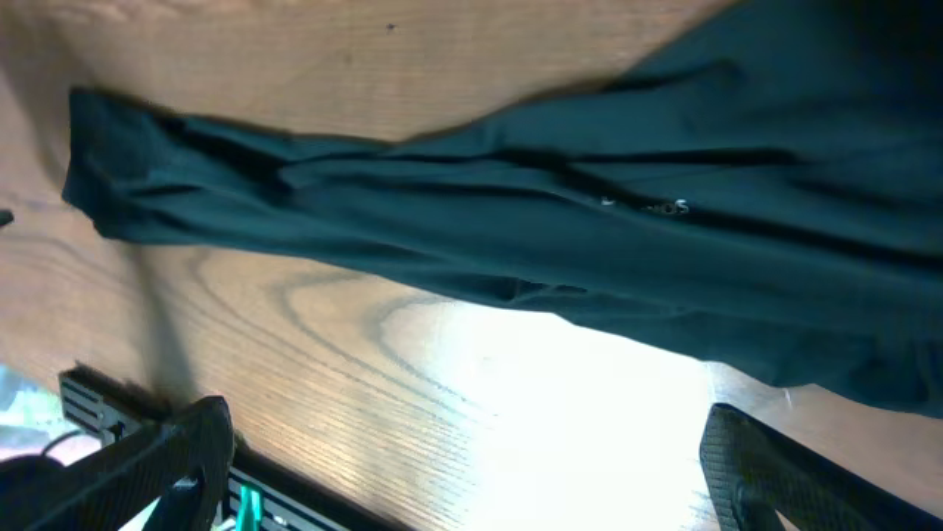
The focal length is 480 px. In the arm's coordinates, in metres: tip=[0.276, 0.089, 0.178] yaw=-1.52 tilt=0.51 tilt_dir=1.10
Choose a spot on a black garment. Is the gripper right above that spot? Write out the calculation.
Black garment: at (696, 208)
Going straight down, the gripper lands at: (612, 281)
Error right in the picture: about 0.035 m
Error up in the picture: about 0.036 m
Picture right, in the arm's axes = (cos(yaw), sin(yaw)) = (cos(-1.52), sin(-1.52)) = (0.051, -0.999)
Picture up, in the arm's axes = (-sin(yaw), cos(yaw)) = (0.999, 0.051)
Move = error right * picture right + error up * picture up = 0.035 * (0.051, -0.999) + 0.036 * (0.999, 0.051) = (0.038, -0.033) m
Goal = tip + move = (0.276, 0.089) + (0.038, -0.033) = (0.314, 0.056) m
Distance to move = sqrt(0.038^2 + (-0.033)^2) = 0.050 m
Lined up (within 0.02 m)? 0.050 >= 0.02, so no
